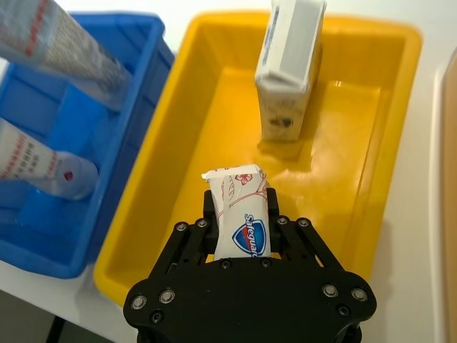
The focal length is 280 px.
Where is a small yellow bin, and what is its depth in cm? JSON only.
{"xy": [146, 206], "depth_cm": 23.6}
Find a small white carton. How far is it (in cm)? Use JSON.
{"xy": [280, 89], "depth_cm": 16.6}
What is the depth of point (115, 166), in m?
0.23
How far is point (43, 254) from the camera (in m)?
0.24
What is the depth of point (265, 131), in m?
0.25
